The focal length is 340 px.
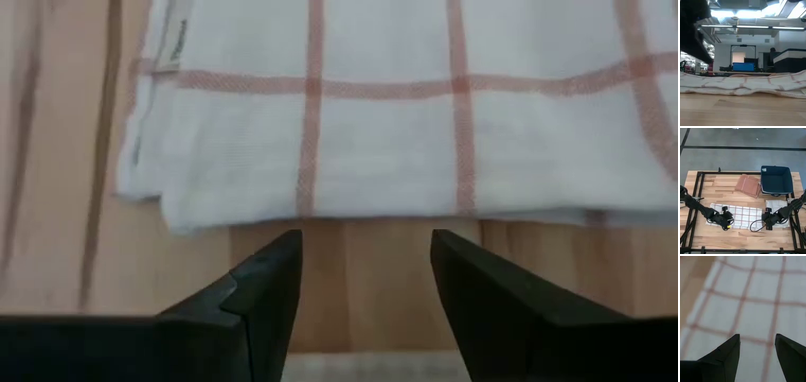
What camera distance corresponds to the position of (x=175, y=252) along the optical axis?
0.132 metres

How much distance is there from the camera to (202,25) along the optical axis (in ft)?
0.441

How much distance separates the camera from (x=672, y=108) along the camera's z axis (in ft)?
0.406

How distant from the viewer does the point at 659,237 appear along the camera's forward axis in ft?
0.432

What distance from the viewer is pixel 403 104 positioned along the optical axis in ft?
0.422

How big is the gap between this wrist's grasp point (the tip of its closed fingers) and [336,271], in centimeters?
2.7

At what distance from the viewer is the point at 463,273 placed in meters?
0.085

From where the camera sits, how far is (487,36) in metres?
0.135

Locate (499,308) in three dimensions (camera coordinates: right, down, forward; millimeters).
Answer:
(34, 25, 71)

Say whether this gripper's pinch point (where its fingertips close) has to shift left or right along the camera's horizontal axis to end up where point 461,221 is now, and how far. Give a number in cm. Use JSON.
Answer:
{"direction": "right", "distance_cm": 3.7}

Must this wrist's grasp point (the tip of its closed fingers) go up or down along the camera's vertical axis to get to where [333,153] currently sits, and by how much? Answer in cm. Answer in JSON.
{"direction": "up", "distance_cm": 3.2}

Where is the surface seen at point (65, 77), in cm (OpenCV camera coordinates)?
(-11.2, -4.6, 14.0)

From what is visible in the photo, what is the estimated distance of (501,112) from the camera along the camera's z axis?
12.7 centimetres

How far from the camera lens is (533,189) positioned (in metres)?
0.120

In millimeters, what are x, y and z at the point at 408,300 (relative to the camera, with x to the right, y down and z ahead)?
(27, 42, 130)

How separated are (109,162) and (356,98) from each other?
10.1 cm

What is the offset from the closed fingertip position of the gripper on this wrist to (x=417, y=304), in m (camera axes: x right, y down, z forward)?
(0.020, 0.025, 0.020)

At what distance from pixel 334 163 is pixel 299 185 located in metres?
0.015

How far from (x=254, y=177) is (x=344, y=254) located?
0.146ft

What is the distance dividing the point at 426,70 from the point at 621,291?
11.2 centimetres

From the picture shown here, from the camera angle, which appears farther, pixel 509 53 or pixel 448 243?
pixel 509 53

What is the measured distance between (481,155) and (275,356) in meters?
0.094

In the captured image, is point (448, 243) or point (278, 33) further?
point (278, 33)

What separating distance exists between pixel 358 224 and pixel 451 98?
5.9cm
